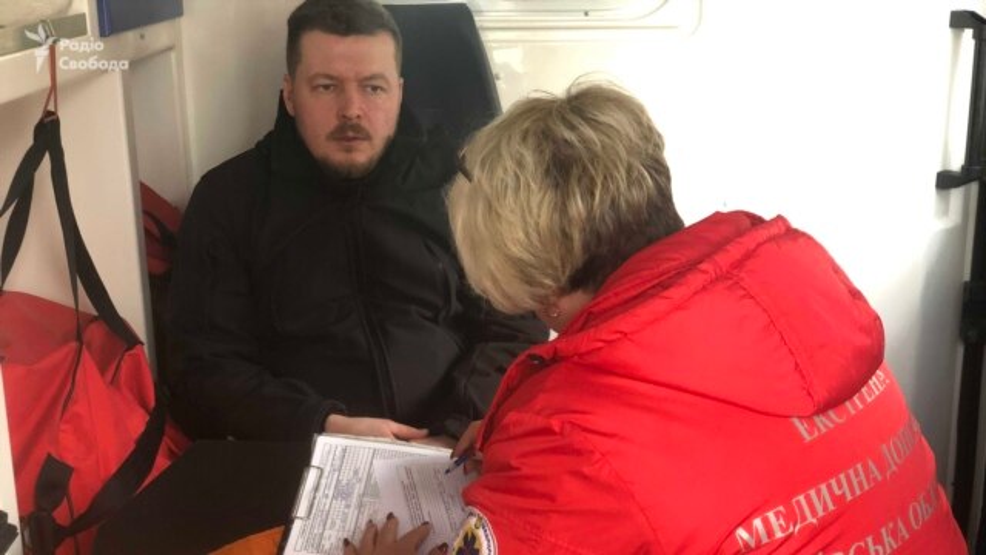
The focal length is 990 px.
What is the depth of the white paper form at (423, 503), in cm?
123.7
